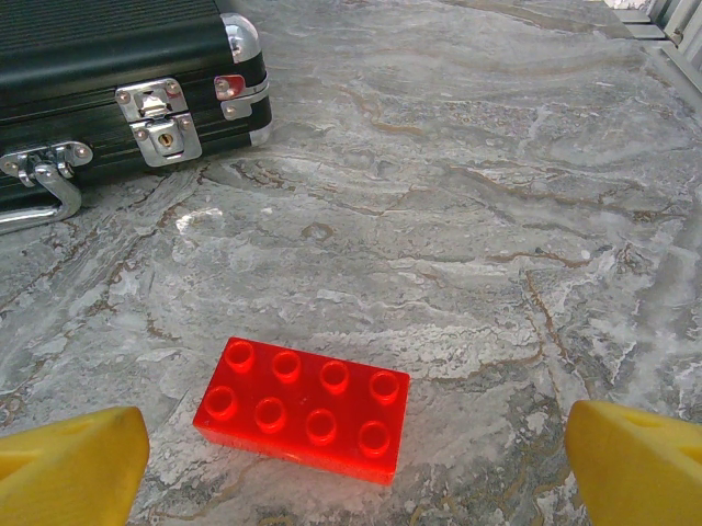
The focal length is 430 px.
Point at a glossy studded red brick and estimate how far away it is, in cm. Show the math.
Pixel: (304, 409)
Endpoints: (209, 383), (402, 431)
Size in pixels = √((402 - 209)² + (431 - 383)²) = 199 px
Physical size ≈ 6.3 cm
Distance from the camera = focal length · physical size / size in pixels = 430 · 6.3 / 199 = 13.6 cm
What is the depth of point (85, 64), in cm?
17.1
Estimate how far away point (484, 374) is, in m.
0.161
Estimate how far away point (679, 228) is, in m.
0.205
